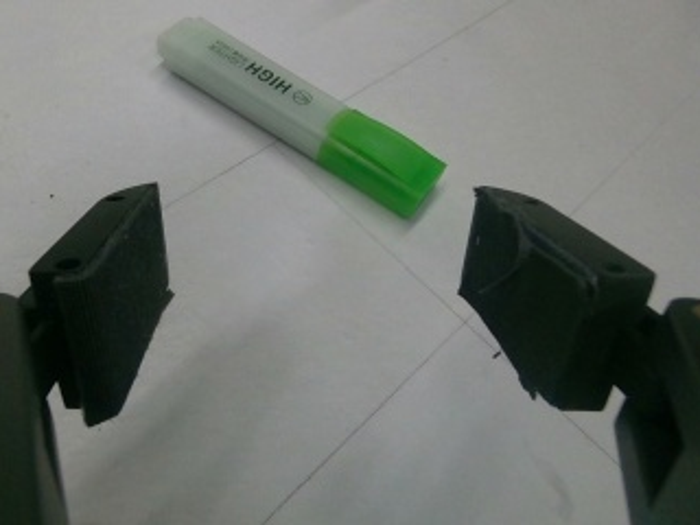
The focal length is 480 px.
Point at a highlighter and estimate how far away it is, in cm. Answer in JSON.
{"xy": [359, 149], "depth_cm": 16.1}
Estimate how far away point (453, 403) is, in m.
0.135
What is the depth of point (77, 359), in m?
0.079
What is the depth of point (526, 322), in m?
0.089
